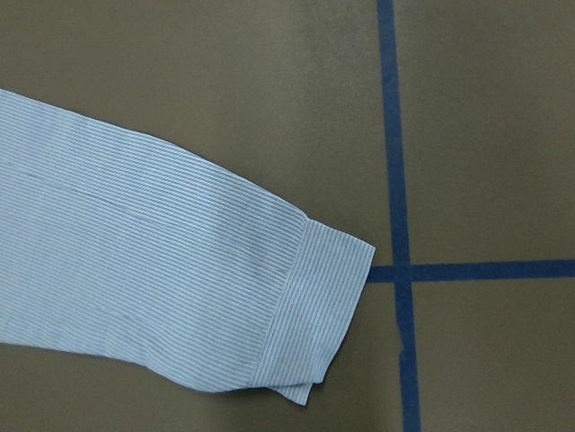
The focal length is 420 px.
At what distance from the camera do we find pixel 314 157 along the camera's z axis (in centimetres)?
25.9

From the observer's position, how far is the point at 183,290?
0.853ft

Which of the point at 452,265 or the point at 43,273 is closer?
the point at 452,265

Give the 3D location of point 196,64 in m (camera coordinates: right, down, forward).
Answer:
(-0.062, -0.101, 0.278)

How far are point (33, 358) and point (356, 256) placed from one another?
0.227 metres

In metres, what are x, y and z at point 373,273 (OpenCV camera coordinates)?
(0.050, 0.035, 0.248)

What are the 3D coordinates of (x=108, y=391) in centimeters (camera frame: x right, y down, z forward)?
(-11.7, 11.5, 26.9)

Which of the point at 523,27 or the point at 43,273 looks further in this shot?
the point at 43,273

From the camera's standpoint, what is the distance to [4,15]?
30.7cm

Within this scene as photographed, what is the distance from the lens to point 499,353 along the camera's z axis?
23.3cm

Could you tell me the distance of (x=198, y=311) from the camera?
10.06 inches

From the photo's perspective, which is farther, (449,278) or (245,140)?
(245,140)

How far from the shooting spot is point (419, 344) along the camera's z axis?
0.240 meters

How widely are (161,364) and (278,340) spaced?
0.247 ft

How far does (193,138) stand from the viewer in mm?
274

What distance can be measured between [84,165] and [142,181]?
0.046 m

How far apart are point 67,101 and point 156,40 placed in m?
0.077

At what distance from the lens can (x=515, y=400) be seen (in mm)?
230

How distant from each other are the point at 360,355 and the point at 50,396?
206 millimetres

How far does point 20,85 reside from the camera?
11.79 inches

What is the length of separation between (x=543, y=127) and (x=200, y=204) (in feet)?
0.685
